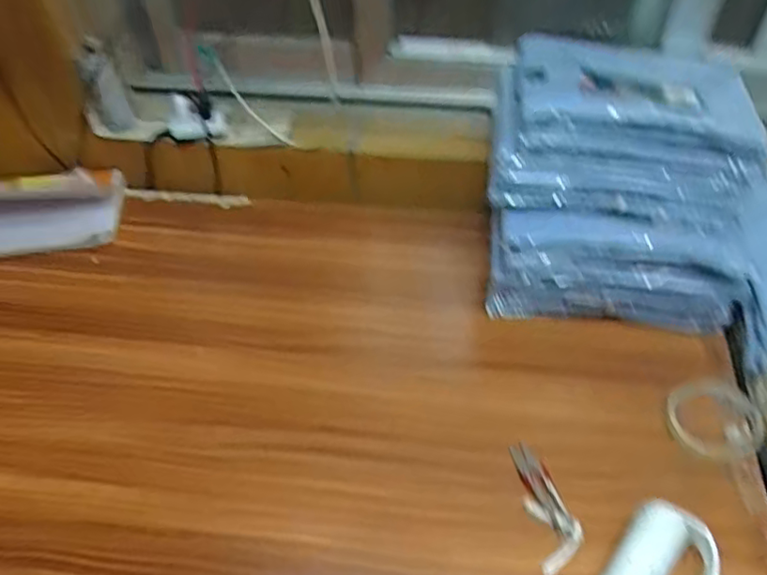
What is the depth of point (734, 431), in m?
0.597
